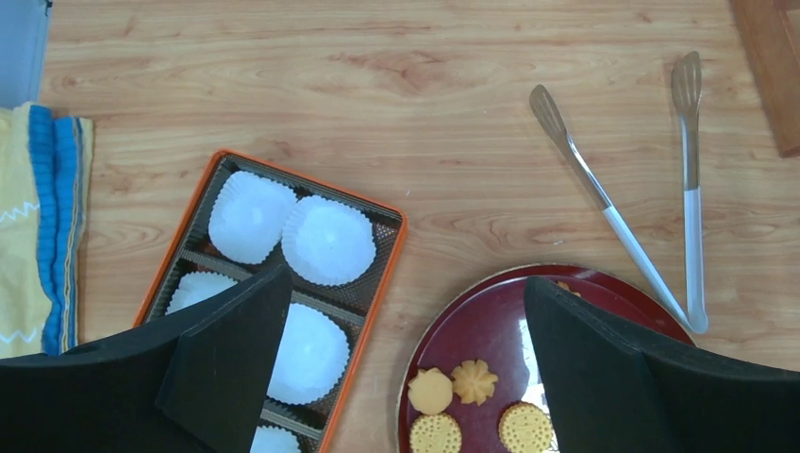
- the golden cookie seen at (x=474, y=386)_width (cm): 3.6
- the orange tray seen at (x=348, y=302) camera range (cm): 40.2
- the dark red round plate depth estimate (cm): 40.4
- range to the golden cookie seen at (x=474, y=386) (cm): 38.5
